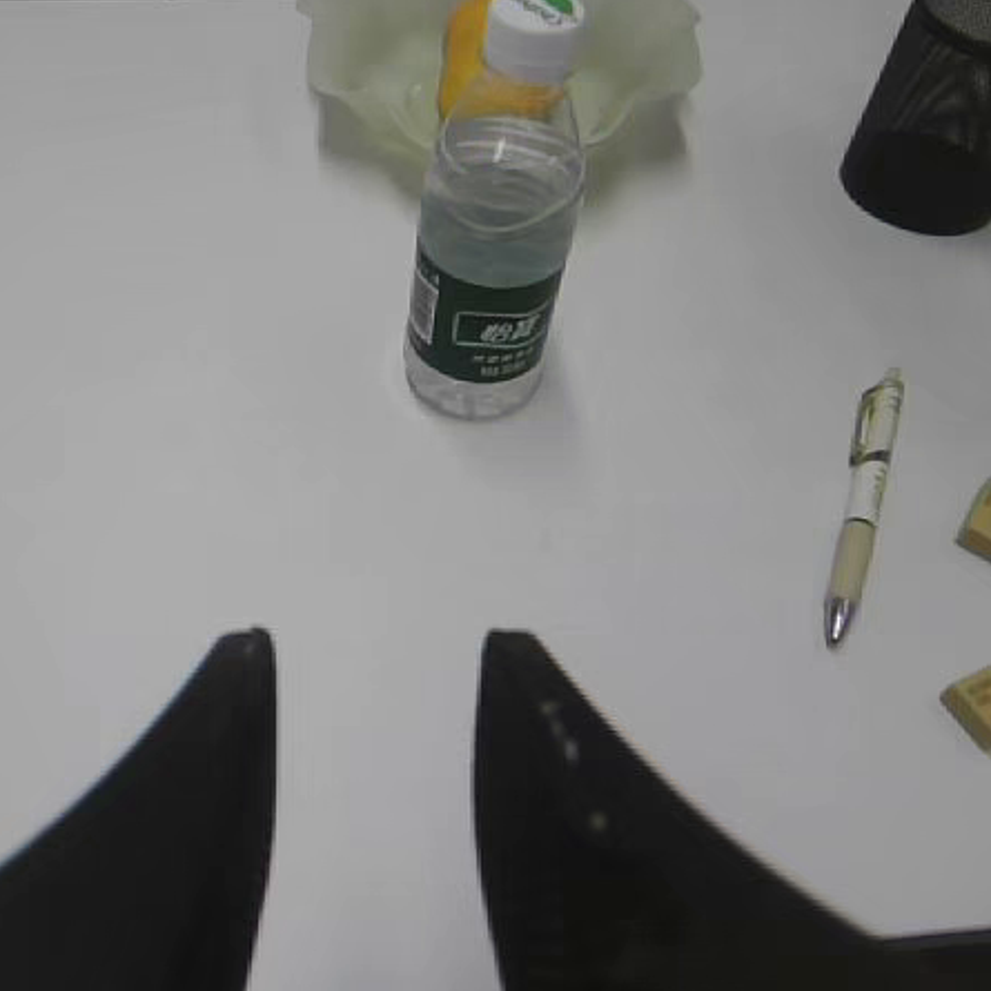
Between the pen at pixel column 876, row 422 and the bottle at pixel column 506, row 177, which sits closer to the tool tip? bottle
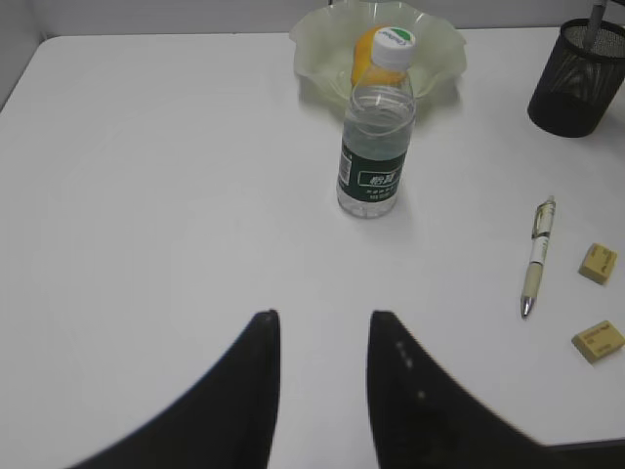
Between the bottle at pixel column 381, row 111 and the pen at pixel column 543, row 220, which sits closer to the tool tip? bottle
